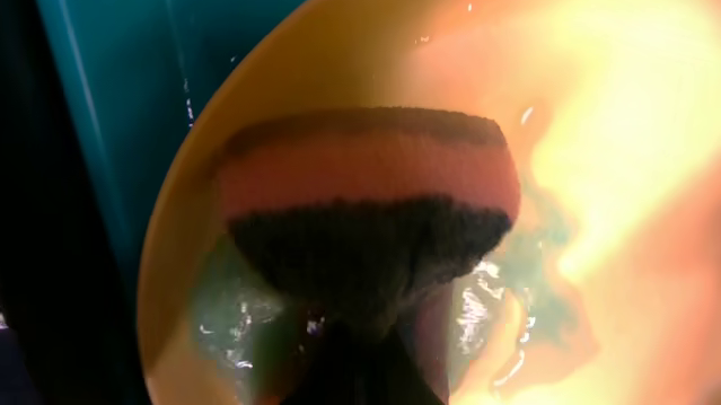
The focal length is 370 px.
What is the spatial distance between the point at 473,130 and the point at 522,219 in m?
0.027

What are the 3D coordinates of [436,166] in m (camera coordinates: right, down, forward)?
(0.016, -0.008, 0.079)

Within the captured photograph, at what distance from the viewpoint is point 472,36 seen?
7.4 cm

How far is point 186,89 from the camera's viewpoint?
0.242 feet

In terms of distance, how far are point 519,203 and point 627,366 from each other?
70mm

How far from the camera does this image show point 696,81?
0.080 meters

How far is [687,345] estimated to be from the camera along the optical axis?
0.110m

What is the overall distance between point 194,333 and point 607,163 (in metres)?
0.106

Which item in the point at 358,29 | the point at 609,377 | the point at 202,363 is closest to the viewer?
the point at 358,29

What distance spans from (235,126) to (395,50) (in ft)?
0.116

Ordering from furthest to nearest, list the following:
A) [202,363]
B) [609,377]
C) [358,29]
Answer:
1. [609,377]
2. [202,363]
3. [358,29]

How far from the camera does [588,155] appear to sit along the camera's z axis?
0.281ft

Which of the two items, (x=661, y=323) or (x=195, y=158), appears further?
(x=661, y=323)

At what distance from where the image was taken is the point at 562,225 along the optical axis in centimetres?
9.3

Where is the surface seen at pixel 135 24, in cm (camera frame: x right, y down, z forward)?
(-4.3, -3.4, 7.0)

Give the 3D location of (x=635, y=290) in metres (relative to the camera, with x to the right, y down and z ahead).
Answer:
(0.078, 0.025, 0.102)

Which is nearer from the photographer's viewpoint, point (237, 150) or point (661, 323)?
point (237, 150)

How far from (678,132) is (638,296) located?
0.153ft

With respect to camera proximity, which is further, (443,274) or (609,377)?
(609,377)

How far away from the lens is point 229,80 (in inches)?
2.73

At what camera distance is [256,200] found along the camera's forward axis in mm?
76

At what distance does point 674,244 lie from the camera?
0.096 meters

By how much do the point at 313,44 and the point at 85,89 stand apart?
45 mm
